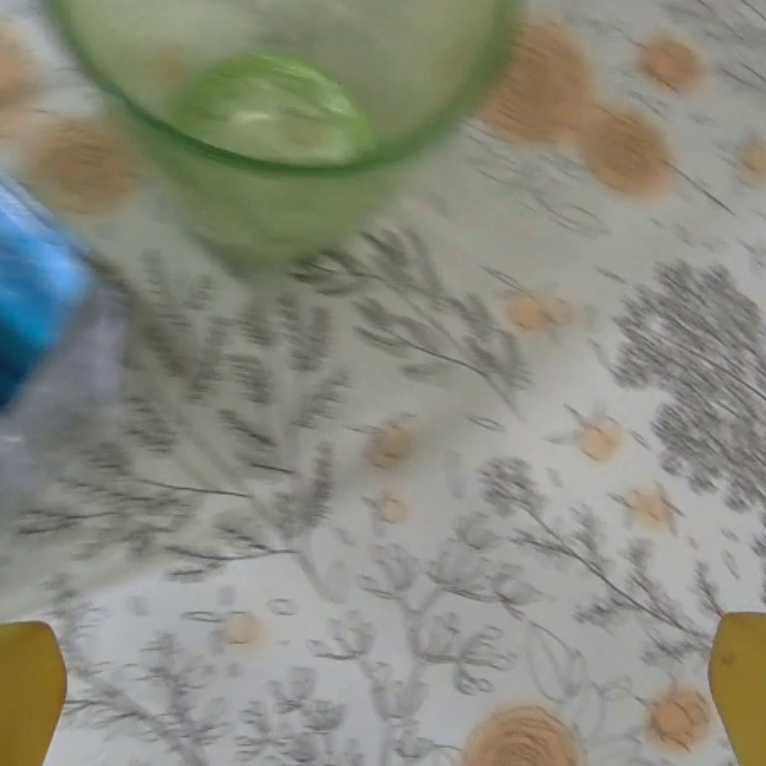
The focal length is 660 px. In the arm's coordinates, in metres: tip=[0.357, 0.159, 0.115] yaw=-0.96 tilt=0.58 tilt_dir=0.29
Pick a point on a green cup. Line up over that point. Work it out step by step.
Green cup: pixel (284, 116)
Going straight down, the gripper lands at: (314, 561)
Error right in the picture ~ -0.009 m
Error up in the picture ~ 0.133 m
Picture right, in the arm's axes = (cos(yaw), sin(yaw)) = (cos(-0.96), sin(-0.96)) = (0.574, -0.819)
Picture up, in the arm's axes = (-sin(yaw), cos(yaw)) = (0.819, 0.574)
Move = error right * picture right + error up * picture up = -0.009 * (0.574, -0.819) + 0.133 * (0.819, 0.574) = (0.104, 0.084) m
New position = tip + move = (0.357, 0.159) + (0.104, 0.084) = (0.461, 0.243) m
Distance to move = sqrt(0.104**2 + 0.084**2) = 0.134 m
Already lined up (within 0.02 m)? 0.134 >= 0.02, so no
